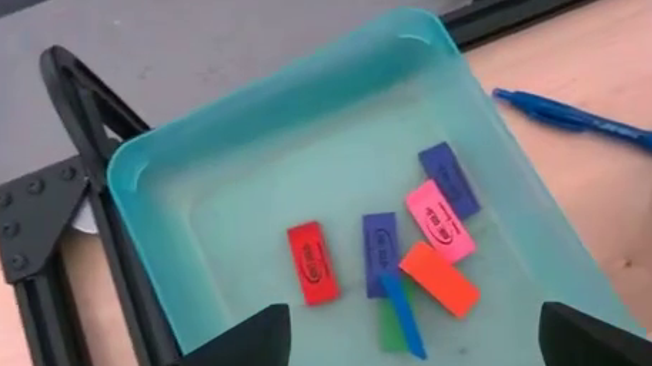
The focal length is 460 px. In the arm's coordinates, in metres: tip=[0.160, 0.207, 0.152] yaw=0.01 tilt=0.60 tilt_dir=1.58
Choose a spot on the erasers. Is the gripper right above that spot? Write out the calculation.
Erasers: at (415, 249)
Where the gripper would land: (396, 348)
Gap right in the picture ≈ 0.012 m
Gap up in the picture ≈ 0.054 m
Picture right, in the arm's axes = (cos(yaw), sin(yaw)) = (cos(0.01), sin(0.01)) = (1.000, 0.010)
Picture up, in the arm's axes = (-sin(yaw), cos(yaw)) = (-0.010, 1.000)
Move = gap right * picture right + gap up * picture up = 0.012 * (1.000, 0.010) + 0.054 * (-0.010, 1.000) = (0.011, 0.054) m
Target = tip + move = (0.160, 0.207) + (0.011, 0.054) = (0.171, 0.261) m
Length of the move = sqrt(0.011^2 + 0.054^2) = 0.055 m
Lined up (within 0.02 m)? 0.055 >= 0.02, so no
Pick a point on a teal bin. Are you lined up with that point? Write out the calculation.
Teal bin: at (189, 173)
Where the gripper would land: (396, 348)
Gap right in the picture ≈ -0.127 m
Gap up in the picture ≈ 0.107 m
Picture right, in the arm's axes = (cos(yaw), sin(yaw)) = (cos(0.01), sin(0.01)) = (1.000, 0.010)
Picture up, in the arm's axes = (-sin(yaw), cos(yaw)) = (-0.010, 1.000)
Move = gap right * picture right + gap up * picture up = -0.127 * (1.000, 0.010) + 0.107 * (-0.010, 1.000) = (-0.128, 0.106) m
Target = tip + move = (0.160, 0.207) + (-0.128, 0.106) = (0.032, 0.313) m
Length of the move = sqrt((-0.128)^2 + 0.106^2) = 0.166 m
Lined up (within 0.02 m)? 0.166 >= 0.02, so no
